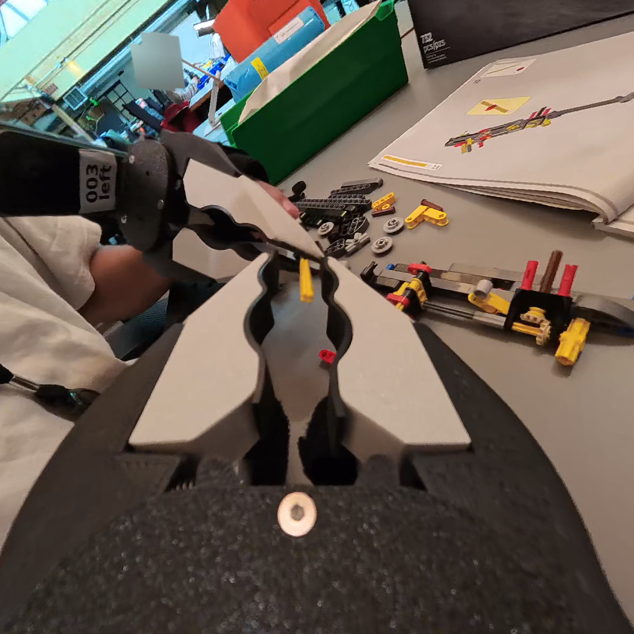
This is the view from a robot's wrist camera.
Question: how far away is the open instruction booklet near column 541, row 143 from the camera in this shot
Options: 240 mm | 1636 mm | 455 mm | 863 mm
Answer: 240 mm

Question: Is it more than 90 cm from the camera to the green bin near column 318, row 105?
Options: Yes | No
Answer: No

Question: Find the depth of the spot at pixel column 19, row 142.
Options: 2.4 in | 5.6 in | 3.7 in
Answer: 5.6 in

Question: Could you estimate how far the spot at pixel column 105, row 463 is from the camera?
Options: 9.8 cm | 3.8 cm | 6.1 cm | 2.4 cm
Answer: 6.1 cm

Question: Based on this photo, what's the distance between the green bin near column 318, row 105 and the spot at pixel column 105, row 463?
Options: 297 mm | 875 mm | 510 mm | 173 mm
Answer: 510 mm

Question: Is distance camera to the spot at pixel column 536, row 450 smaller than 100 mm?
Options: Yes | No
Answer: Yes

